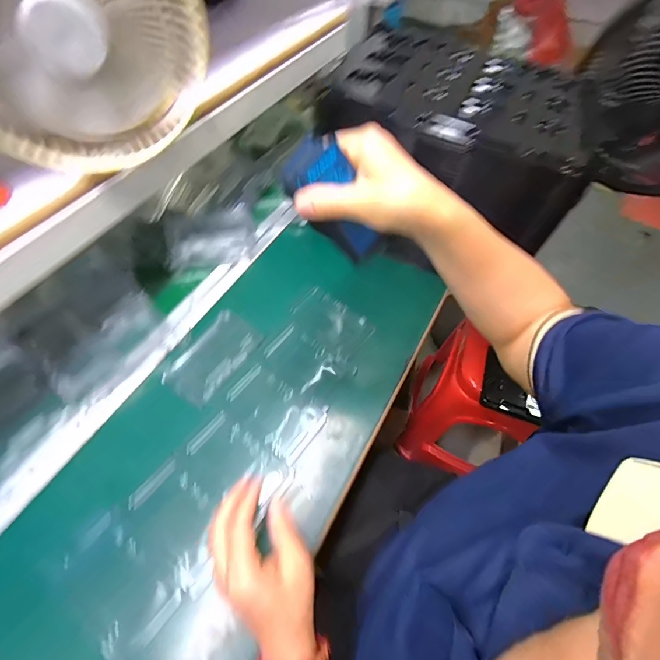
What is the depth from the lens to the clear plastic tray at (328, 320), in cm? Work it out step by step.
Edge pixels: (294, 307), (360, 349)
Physical size across the line of sight ≈ 11.7 cm
Apparent size = sqrt((360 - 294)^2 + (349 - 307)^2) = 78 px
Focal length ≈ 360 px
Distance = focal length * physical size / apparent size = 360 * 11.7 / 78 = 54.0 cm
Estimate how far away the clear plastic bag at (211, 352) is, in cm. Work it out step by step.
Edge pixels: (247, 322), (178, 395)
Physical size across the line of sight ≈ 13.8 cm
Apparent size = sqrt((247 - 178)^2 + (395 - 322)^2) = 100 px
Distance = focal length * physical size / apparent size = 360 * 13.8 / 100 = 49.7 cm
